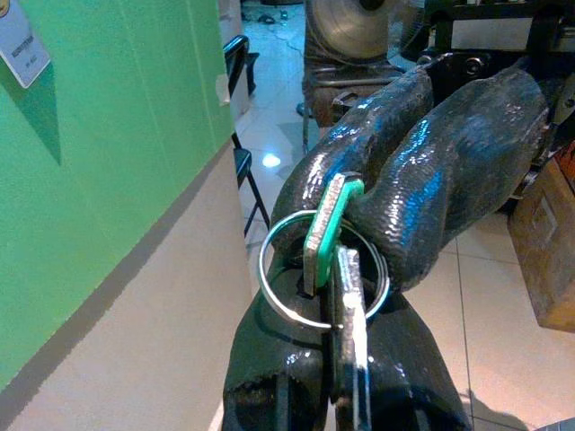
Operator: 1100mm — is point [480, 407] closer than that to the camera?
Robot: Yes.
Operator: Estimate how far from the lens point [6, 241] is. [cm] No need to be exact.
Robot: It's roughly 26cm from the lens.
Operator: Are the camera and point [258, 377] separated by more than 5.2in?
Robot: No.
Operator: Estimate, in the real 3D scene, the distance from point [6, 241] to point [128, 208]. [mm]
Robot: approx 128mm
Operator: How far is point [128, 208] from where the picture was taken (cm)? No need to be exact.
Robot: Close to 38cm.
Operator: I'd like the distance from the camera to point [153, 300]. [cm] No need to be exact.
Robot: It's roughly 48cm from the lens.
